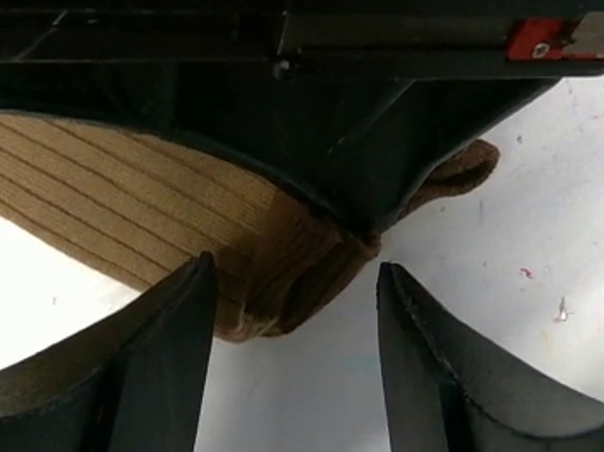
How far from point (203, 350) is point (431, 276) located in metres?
0.069

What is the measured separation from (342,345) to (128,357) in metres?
0.094

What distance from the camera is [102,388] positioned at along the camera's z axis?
81mm

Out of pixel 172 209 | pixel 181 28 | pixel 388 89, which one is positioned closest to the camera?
pixel 181 28

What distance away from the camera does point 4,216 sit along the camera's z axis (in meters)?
0.164

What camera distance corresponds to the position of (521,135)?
179 mm

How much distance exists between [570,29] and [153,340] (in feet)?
0.232

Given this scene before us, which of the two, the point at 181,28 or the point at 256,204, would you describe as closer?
the point at 181,28

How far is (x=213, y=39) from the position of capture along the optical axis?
0.079m

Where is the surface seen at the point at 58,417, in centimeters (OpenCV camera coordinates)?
(-2.4, 1.9, 6.6)

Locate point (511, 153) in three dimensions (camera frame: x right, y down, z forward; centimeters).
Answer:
(5.7, -2.0, 17.9)

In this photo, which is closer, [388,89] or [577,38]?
[577,38]

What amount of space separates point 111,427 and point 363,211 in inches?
3.17

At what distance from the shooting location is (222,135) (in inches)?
4.38

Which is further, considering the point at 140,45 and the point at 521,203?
the point at 521,203

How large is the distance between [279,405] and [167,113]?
0.329ft

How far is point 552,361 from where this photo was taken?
0.598 feet

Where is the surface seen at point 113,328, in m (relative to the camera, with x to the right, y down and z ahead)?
(-0.028, 0.015, 0.102)

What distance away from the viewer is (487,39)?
80mm

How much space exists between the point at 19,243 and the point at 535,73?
13.2 centimetres

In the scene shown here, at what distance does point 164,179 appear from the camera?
163 millimetres

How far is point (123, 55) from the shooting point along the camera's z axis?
0.252ft

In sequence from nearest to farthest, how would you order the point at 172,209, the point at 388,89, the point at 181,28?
the point at 181,28 < the point at 388,89 < the point at 172,209
